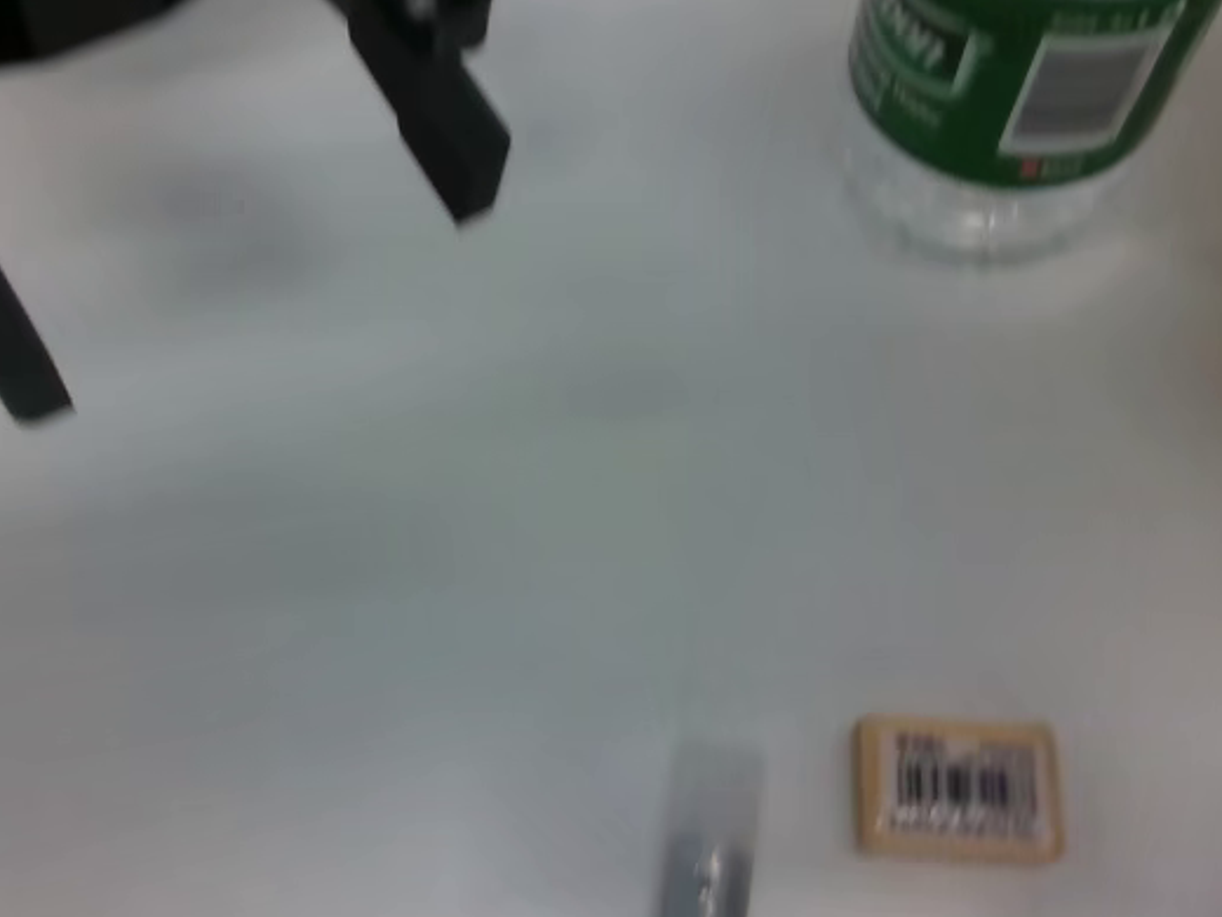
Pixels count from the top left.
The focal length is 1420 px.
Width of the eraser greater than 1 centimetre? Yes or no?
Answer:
Yes
